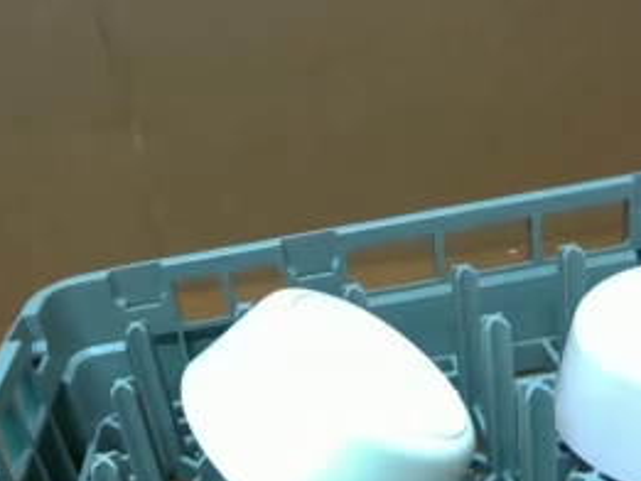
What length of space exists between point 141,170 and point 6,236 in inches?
4.98

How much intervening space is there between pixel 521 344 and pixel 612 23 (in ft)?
0.839

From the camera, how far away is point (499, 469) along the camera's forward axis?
353mm

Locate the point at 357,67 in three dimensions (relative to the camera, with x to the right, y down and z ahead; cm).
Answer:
(2.5, -12.2, 58.0)

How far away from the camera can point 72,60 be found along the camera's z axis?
578mm

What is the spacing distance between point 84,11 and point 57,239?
177 millimetres

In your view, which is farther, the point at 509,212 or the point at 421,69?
the point at 421,69

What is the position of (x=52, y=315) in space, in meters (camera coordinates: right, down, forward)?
(-0.142, 0.040, 0.414)

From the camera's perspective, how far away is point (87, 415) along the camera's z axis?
16.86 inches

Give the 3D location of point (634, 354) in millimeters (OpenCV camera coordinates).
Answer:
(114, 42, 293)

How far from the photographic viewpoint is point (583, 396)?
1.001 ft

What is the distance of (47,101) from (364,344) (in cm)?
38.6

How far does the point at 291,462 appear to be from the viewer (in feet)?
0.858

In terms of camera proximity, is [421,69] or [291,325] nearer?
[291,325]

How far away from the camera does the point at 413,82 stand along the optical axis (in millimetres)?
583

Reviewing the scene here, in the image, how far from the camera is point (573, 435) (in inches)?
12.18

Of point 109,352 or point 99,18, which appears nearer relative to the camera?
point 109,352

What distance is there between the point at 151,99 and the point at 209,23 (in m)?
0.070

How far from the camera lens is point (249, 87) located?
0.584 m

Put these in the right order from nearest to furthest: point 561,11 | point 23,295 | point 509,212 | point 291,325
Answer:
point 291,325 < point 509,212 < point 561,11 < point 23,295

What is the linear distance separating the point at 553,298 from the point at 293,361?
0.687ft

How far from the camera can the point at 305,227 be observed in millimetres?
622

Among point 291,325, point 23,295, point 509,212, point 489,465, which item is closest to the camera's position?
point 291,325
